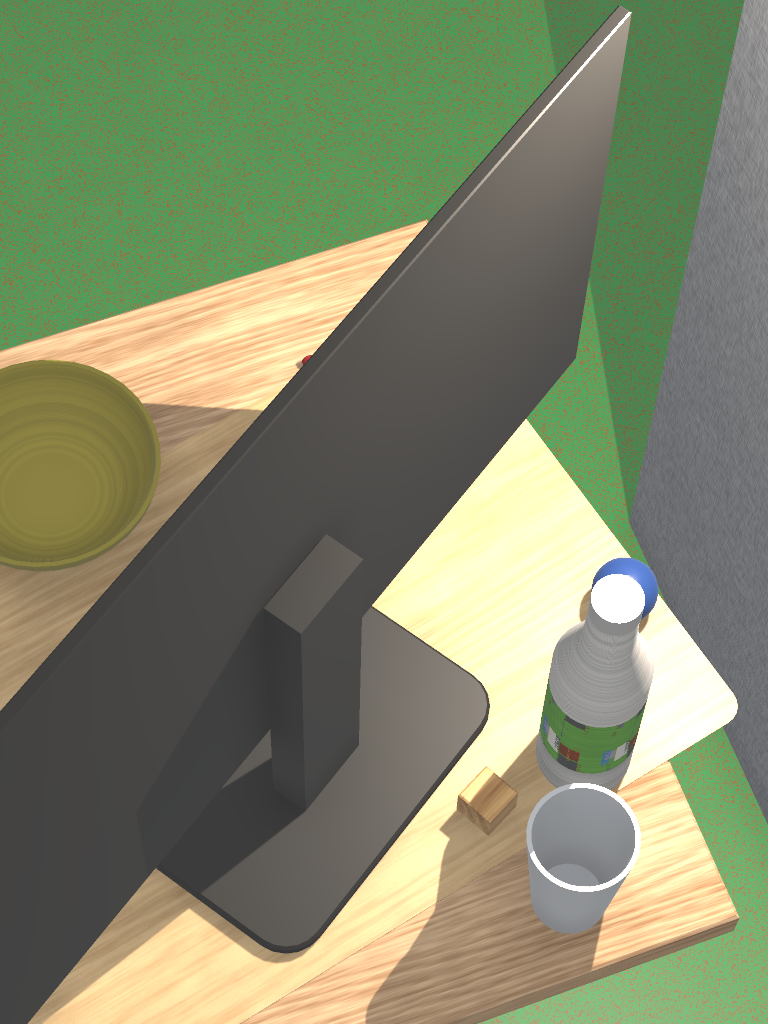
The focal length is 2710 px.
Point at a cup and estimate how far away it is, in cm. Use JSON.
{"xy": [579, 854], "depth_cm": 166.0}
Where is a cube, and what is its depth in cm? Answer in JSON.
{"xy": [487, 800], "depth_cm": 166.6}
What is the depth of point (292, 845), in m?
1.668
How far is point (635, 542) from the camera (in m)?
2.505
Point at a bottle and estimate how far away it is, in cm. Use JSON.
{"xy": [597, 690], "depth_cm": 156.1}
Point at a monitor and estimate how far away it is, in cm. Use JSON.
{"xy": [289, 589], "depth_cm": 144.8}
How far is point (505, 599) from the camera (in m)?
1.756
